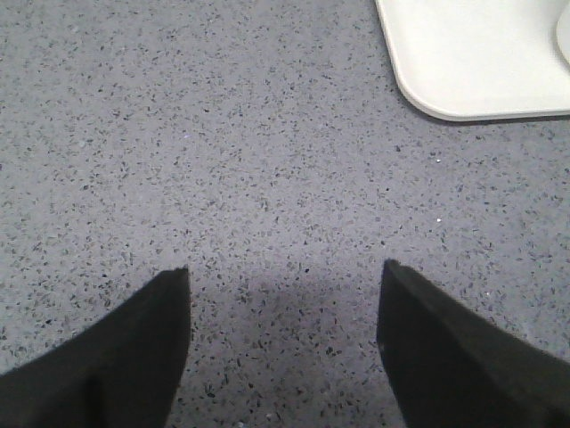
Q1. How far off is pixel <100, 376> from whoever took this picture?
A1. The camera is 7.0 centimetres from pixel <100, 376>.

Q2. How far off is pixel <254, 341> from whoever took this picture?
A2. The camera is 20.3 centimetres from pixel <254, 341>.

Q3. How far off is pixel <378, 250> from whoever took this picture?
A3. The camera is 22.6 centimetres from pixel <378, 250>.

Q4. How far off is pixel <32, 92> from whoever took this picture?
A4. The camera is 25.8 centimetres from pixel <32, 92>.

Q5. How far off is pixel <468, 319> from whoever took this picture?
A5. The camera is 8.5 centimetres from pixel <468, 319>.

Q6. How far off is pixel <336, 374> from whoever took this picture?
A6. The camera is 19.8 centimetres from pixel <336, 374>.

